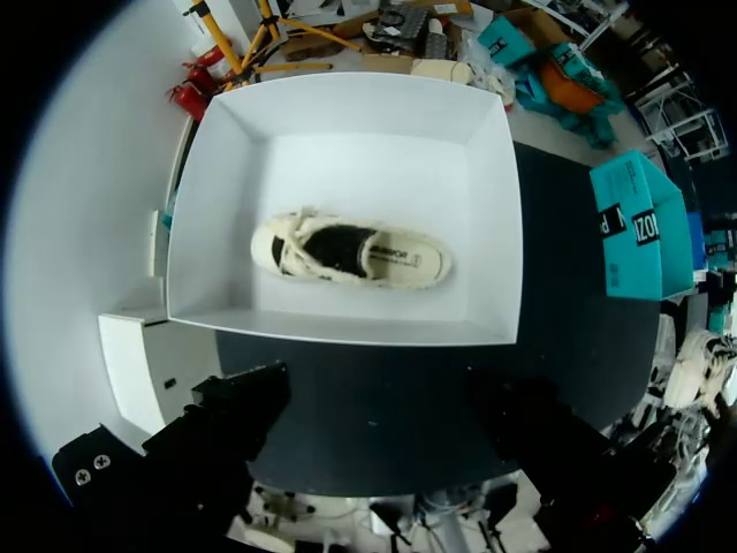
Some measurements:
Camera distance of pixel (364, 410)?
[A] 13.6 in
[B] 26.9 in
[A] 13.6 in
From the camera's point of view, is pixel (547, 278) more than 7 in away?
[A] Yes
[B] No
[A] Yes
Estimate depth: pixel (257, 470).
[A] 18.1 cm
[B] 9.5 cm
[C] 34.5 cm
[C] 34.5 cm
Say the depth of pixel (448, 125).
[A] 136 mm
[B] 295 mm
[B] 295 mm
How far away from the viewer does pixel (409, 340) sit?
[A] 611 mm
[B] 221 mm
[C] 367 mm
[B] 221 mm
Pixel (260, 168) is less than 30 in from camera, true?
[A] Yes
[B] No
[A] Yes
